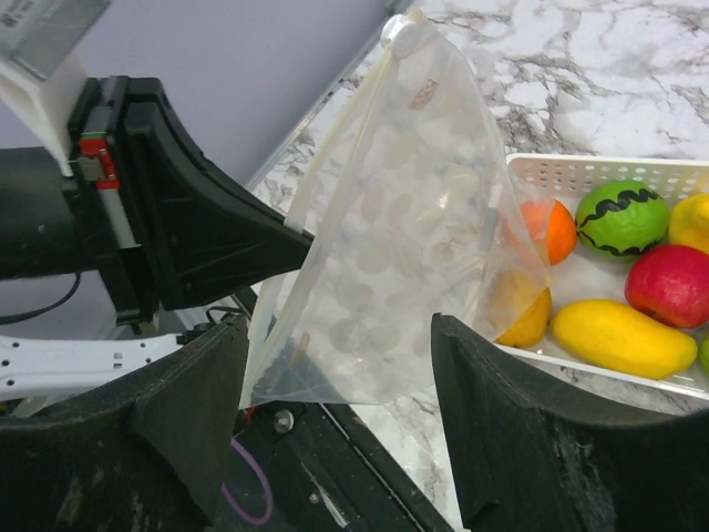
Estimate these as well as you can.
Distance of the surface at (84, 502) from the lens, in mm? 62 mm
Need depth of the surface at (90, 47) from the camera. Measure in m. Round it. 0.50 m
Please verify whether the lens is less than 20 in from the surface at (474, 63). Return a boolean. false
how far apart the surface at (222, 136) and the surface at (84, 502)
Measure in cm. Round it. 69 cm
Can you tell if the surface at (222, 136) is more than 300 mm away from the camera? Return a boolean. true
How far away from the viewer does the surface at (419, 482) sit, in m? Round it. 0.49 m
